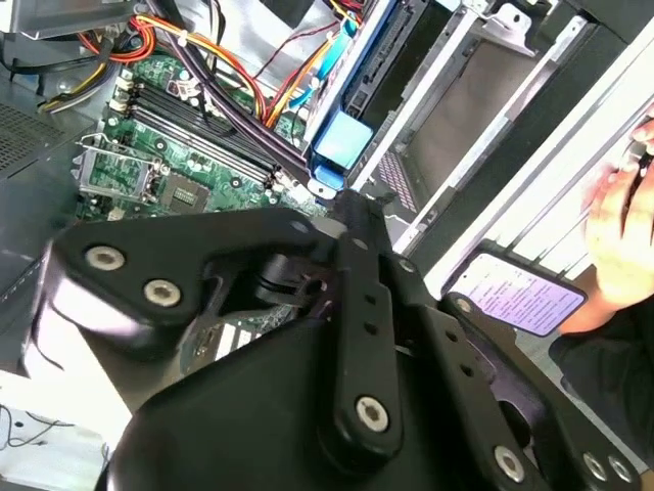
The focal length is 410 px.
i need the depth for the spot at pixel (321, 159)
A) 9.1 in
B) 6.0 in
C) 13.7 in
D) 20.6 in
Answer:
A
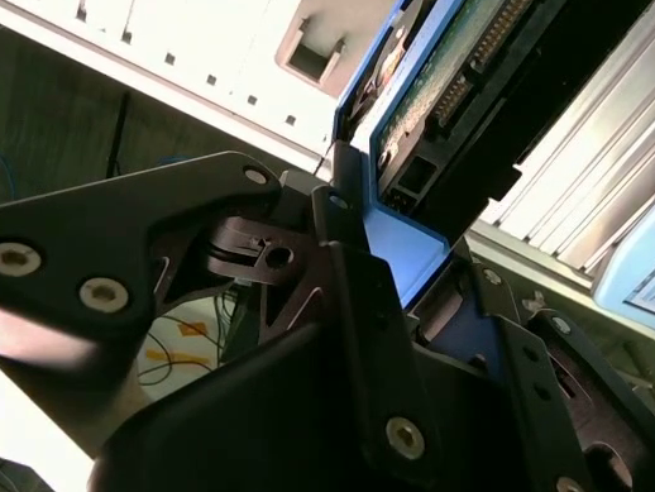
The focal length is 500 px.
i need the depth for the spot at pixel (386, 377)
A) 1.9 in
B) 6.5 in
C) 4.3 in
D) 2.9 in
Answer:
D
